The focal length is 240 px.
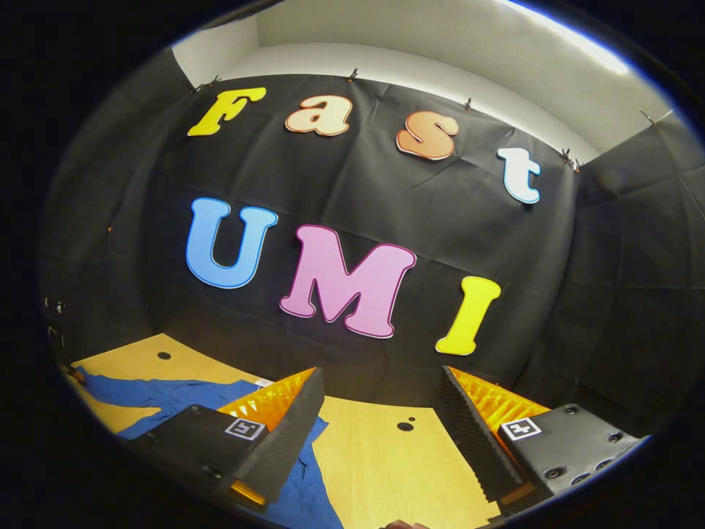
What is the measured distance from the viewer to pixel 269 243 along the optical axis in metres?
0.713

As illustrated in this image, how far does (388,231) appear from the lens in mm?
701

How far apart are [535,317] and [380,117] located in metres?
1.063

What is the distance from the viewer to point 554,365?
1.765 ft

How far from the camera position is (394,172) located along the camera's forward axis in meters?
0.711

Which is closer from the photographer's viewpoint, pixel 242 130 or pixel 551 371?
pixel 551 371

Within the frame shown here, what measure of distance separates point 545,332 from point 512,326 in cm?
18.4

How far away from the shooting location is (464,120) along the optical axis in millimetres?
727

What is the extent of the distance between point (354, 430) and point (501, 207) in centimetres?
96.6

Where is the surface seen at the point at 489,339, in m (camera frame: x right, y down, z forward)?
(0.483, 0.306, 0.698)

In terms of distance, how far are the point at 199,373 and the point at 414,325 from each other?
0.765 meters

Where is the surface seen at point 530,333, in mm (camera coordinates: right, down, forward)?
(686, 304, 689)

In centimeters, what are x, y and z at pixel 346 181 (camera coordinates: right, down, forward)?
(-2.5, -29.9, 70.6)

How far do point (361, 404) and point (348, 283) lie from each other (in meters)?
0.501

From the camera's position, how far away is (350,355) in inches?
27.94

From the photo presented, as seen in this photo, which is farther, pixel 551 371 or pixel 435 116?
pixel 435 116

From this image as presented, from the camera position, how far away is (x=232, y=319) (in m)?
0.718

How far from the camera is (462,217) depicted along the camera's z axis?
0.696 meters

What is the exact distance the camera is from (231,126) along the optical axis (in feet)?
2.332

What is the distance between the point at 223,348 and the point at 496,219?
3.636 ft
